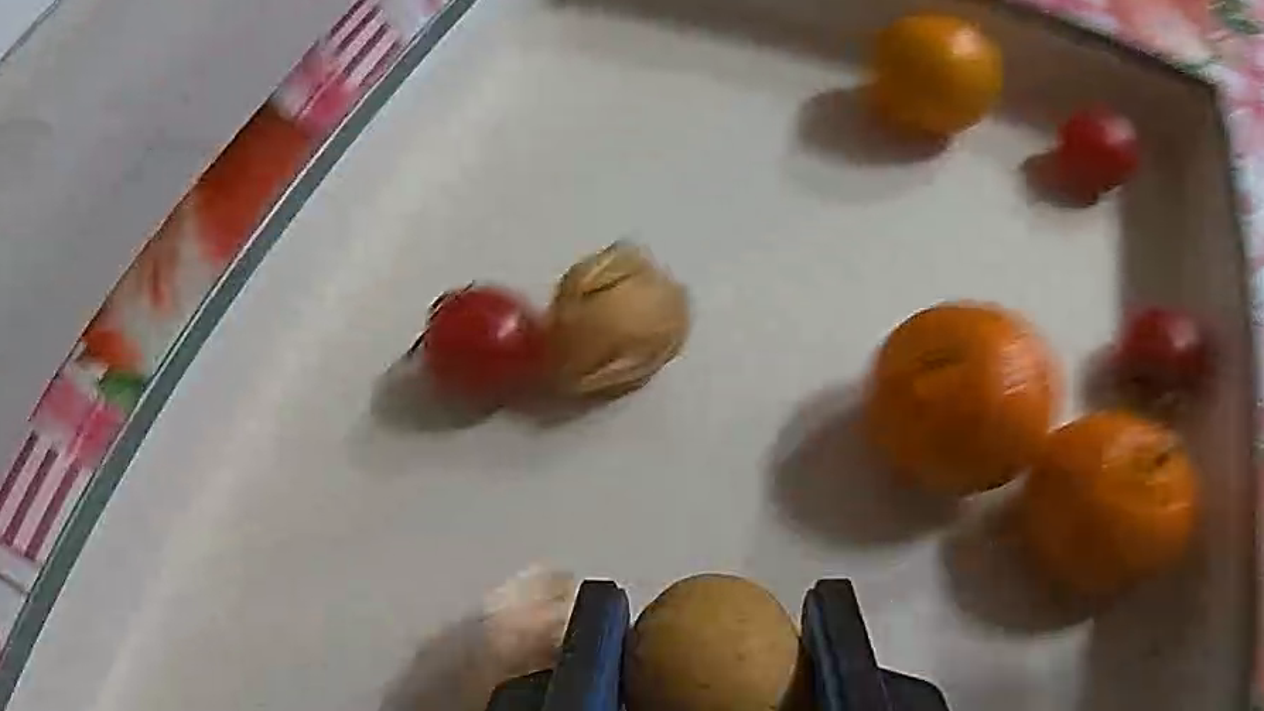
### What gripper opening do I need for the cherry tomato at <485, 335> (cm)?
~2.6 cm

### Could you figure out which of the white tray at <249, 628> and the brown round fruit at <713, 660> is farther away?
The white tray

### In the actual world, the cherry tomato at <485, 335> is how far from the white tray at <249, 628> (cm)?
~7.7 cm

